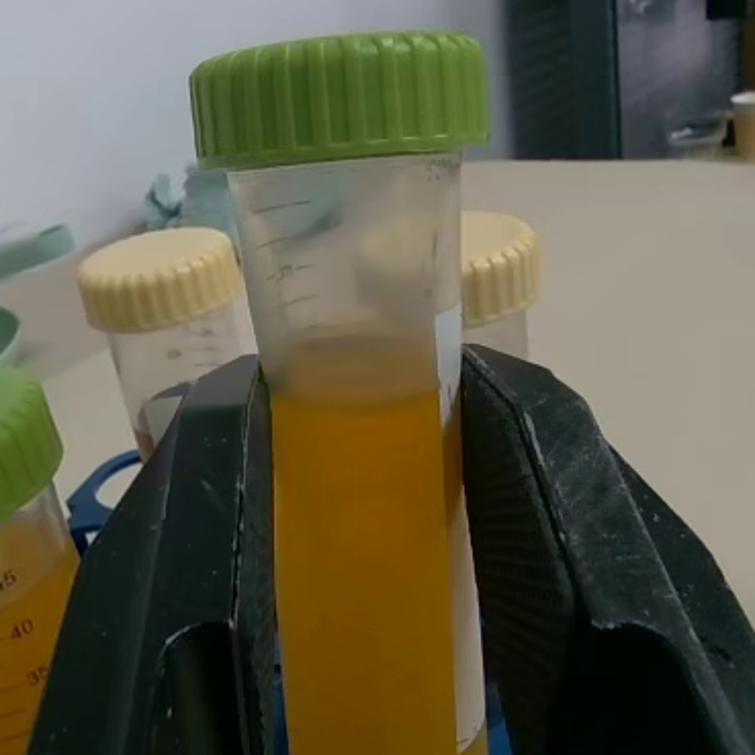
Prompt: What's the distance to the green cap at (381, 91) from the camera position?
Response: 0.076 m.

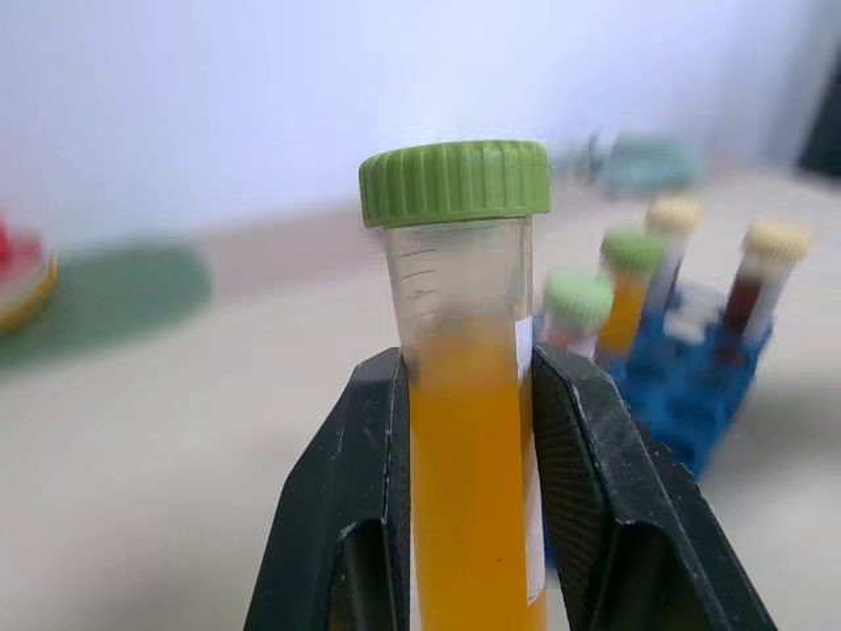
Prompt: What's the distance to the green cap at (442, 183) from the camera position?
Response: 0.077 m.

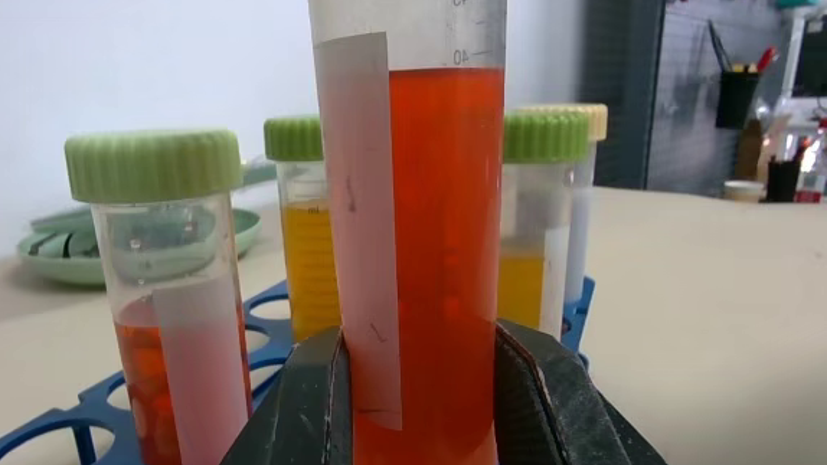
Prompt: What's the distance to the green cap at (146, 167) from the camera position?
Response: 0.106 m.

